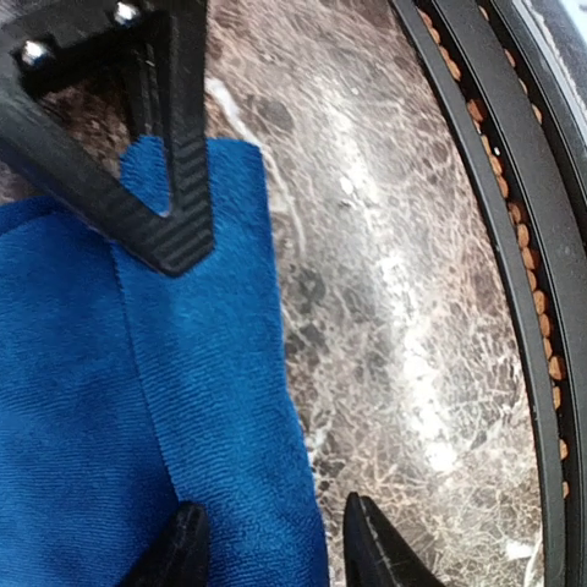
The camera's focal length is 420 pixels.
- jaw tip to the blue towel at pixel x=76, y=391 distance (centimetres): 6.4
